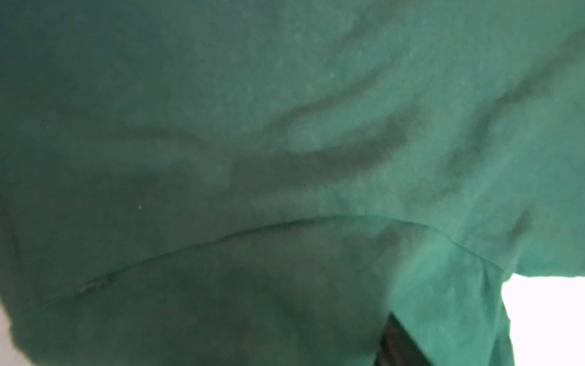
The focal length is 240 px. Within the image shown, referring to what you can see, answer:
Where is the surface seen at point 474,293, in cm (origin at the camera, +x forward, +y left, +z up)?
(11.5, -8.9, -5.0)

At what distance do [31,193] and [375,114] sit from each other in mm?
124

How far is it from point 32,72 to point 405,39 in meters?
0.135

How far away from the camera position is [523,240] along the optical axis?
0.390ft

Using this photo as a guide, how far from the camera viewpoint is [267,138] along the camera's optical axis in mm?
90

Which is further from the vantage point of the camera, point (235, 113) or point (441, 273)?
point (441, 273)

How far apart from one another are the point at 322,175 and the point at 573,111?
0.151 m

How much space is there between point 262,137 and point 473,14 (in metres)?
0.113

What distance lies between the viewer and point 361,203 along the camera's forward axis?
0.093 m

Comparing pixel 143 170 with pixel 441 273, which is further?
pixel 441 273

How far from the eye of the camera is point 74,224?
8.1 centimetres

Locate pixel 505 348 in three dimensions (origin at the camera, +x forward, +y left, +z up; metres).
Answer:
(0.125, -0.113, -0.082)

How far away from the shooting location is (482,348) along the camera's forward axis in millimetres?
118

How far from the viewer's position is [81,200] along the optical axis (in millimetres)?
81

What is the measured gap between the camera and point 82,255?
0.081m

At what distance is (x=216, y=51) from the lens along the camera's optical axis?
0.086 metres

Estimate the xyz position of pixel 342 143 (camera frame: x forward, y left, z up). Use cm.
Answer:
(9.6, -2.1, 1.5)

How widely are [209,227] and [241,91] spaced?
0.159 ft

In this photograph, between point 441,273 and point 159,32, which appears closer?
point 159,32

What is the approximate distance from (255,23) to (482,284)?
151 mm

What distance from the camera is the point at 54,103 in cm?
7.6
